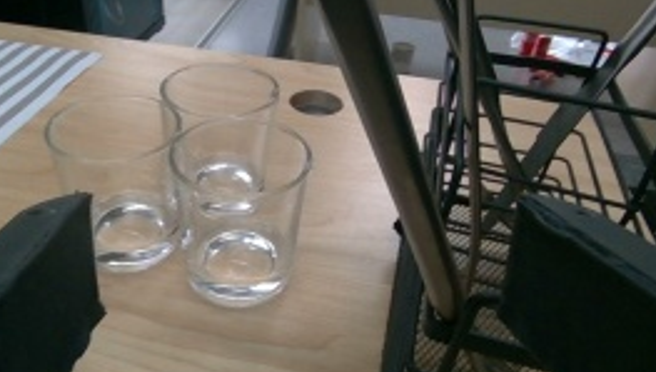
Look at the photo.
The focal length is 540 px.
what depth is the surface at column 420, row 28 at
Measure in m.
Somewhere near 2.472 m.
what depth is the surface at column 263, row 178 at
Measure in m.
Somewhere near 0.334 m.
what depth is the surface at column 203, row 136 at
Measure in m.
Somewhere near 0.298 m.
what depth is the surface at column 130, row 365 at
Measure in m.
Somewhere near 0.263 m.
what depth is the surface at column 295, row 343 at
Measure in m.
Somewhere near 0.289 m.
